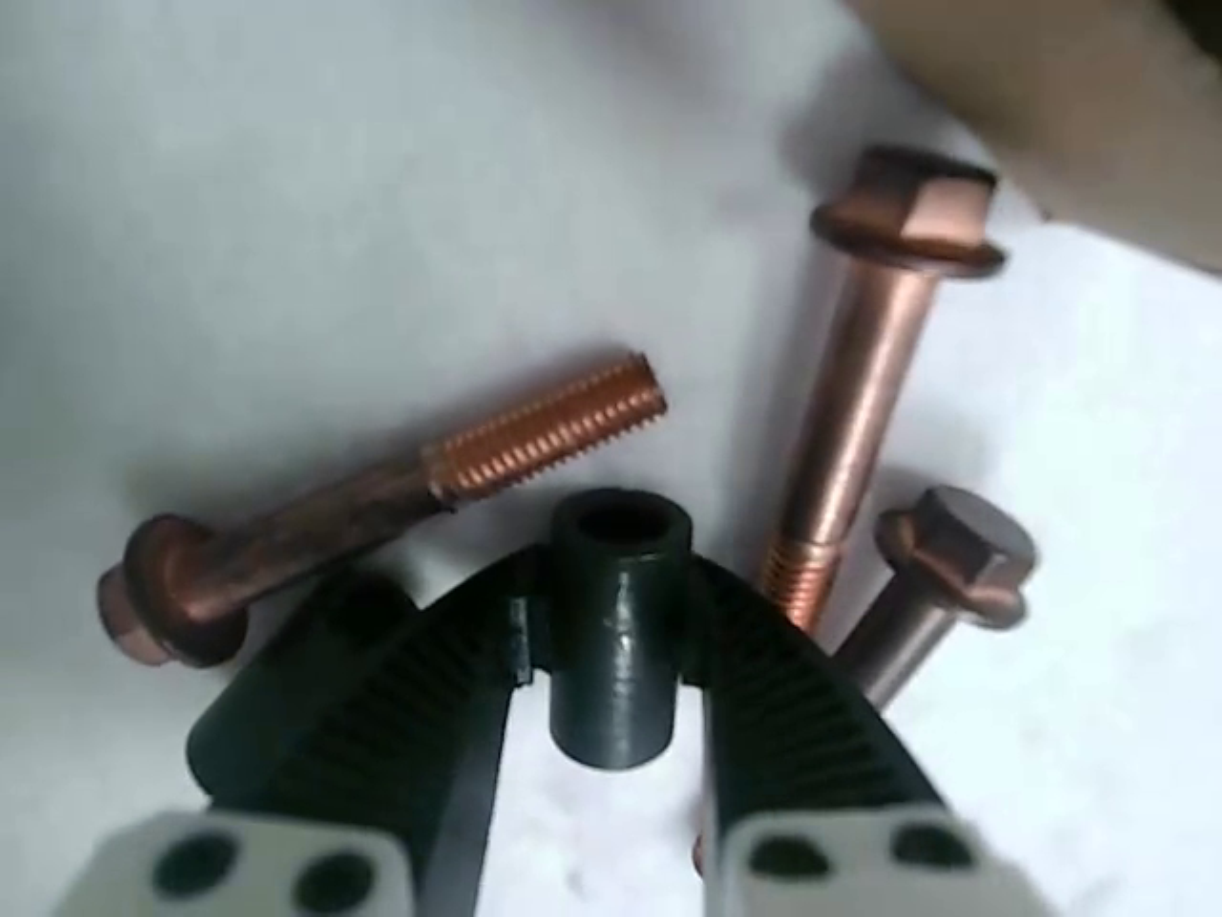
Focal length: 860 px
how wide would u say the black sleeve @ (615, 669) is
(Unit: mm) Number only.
18
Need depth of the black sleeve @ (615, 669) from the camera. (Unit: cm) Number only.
11.3
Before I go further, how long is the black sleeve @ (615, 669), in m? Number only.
0.039
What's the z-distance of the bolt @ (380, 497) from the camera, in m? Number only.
0.105
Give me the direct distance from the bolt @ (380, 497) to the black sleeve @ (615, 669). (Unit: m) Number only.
0.037
